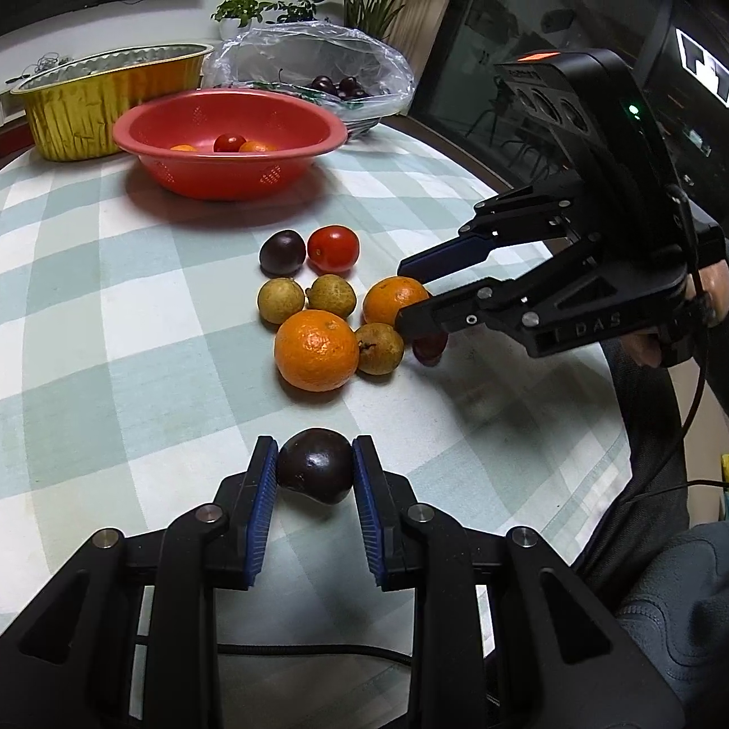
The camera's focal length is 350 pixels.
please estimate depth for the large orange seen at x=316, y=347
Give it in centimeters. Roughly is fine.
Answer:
I'd say 15 cm.
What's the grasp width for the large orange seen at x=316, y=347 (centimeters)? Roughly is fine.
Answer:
Just about 4 cm.
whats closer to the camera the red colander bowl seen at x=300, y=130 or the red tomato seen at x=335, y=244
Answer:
Going with the red tomato.
